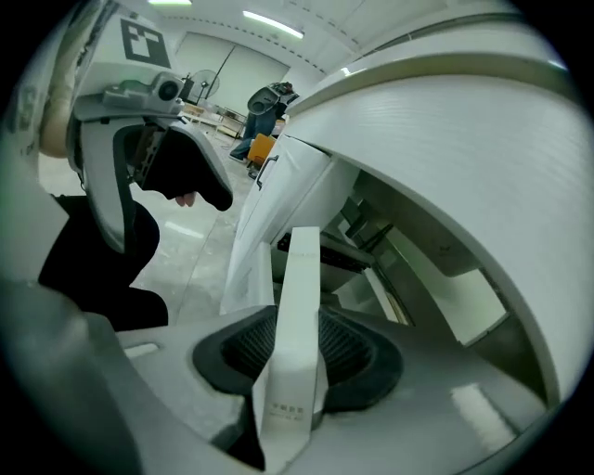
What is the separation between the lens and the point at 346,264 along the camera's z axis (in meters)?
0.27

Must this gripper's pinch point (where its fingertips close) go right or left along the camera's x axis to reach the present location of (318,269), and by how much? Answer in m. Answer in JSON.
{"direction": "right", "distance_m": 0.026}

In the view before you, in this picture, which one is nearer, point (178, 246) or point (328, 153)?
point (328, 153)

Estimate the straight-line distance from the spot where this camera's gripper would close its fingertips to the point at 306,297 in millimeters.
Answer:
16

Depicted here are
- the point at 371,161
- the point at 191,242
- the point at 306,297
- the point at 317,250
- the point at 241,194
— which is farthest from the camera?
the point at 241,194

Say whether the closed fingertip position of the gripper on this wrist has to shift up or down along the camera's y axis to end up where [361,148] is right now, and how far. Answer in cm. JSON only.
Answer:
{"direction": "up", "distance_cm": 11.5}

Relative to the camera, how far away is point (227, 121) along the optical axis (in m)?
2.85

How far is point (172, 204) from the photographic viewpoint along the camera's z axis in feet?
2.32

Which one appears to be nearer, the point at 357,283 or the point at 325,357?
the point at 325,357

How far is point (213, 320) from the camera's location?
0.07m

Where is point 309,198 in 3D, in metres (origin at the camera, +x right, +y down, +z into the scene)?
(0.015, -0.049, 0.169)

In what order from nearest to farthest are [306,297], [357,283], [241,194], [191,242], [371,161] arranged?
[371,161] → [306,297] → [357,283] → [191,242] → [241,194]

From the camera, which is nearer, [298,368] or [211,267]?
[298,368]

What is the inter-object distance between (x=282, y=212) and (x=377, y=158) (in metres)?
0.14

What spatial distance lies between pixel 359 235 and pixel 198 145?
0.59m

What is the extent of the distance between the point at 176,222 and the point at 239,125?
3776 millimetres

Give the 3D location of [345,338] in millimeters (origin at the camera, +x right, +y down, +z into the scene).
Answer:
(29, 60, 72)

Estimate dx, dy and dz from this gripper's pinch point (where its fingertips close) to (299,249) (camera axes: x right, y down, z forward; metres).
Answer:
(0.009, -0.042, 0.027)

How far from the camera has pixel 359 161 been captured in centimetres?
8.1

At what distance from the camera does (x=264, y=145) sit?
1.64m

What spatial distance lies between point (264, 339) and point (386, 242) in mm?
509

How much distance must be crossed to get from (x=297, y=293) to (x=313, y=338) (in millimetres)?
37

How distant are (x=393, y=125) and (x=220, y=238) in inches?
34.91

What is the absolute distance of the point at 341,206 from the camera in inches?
7.25

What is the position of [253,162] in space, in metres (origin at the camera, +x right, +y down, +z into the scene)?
(-0.610, -1.062, 1.804)

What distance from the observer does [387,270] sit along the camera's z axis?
1.396ft

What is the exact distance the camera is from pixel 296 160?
0.20 m
